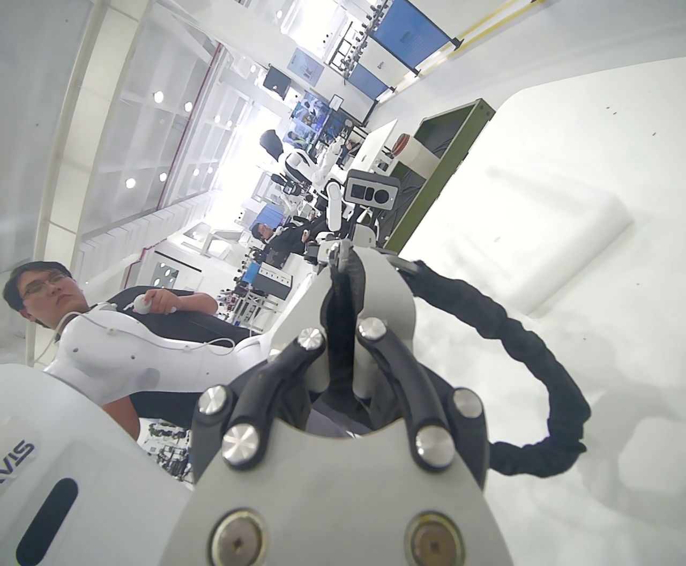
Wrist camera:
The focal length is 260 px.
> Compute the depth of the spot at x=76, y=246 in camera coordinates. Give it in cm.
around 375 cm
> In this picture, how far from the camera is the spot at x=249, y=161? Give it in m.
around 5.92 m
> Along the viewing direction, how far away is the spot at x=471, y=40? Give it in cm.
around 272 cm
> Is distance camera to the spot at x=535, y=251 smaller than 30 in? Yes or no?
yes
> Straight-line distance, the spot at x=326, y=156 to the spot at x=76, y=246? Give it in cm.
around 445 cm
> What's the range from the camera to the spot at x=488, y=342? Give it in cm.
around 35 cm
